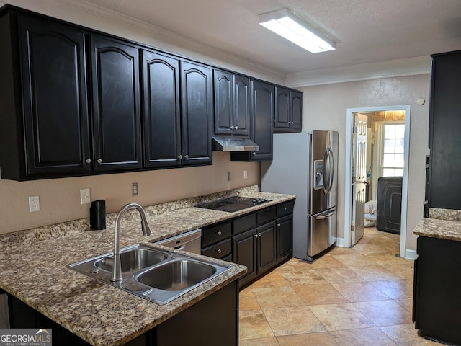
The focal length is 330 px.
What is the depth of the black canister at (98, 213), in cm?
260.1
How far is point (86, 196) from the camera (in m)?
2.619
